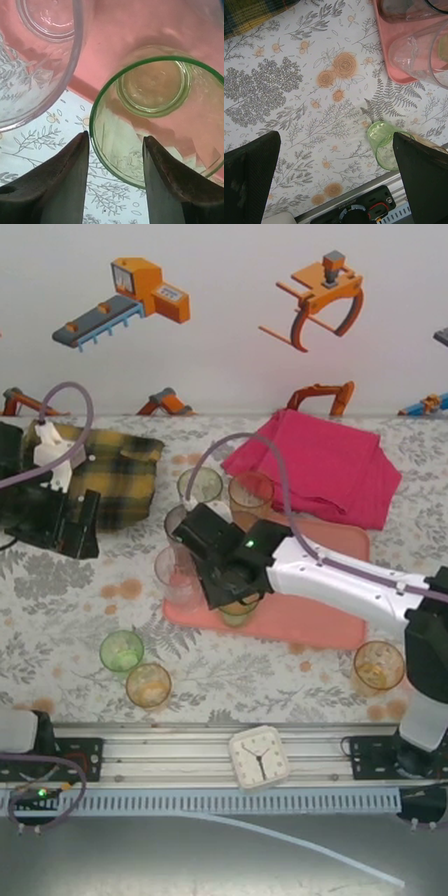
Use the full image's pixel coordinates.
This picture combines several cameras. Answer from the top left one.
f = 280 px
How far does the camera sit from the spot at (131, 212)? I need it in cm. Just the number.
29.8
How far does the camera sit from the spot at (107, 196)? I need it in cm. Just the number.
29.1
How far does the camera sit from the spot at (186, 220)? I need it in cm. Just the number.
5.4
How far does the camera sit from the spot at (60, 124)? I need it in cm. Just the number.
26.0
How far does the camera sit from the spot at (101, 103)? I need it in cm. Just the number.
15.6
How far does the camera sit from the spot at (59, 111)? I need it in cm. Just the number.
25.4
